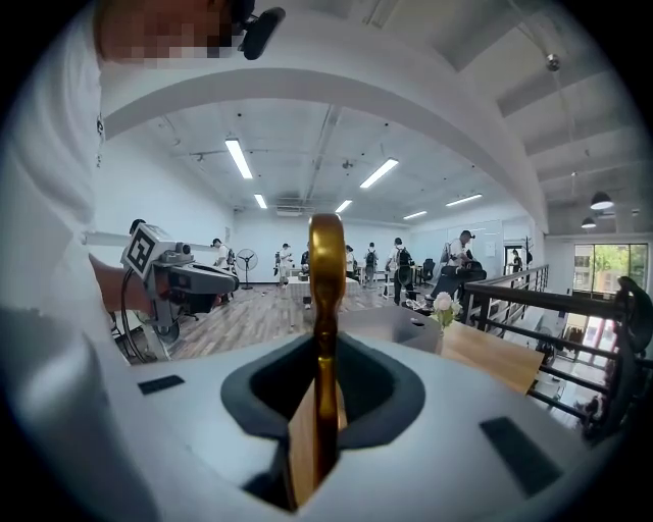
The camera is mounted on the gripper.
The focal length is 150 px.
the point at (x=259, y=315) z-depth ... 110.9 in
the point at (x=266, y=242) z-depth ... 215.6 in
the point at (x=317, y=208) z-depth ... 222.1 in
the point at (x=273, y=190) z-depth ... 177.1 in
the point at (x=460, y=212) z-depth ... 166.7 in
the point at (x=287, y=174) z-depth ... 146.4 in
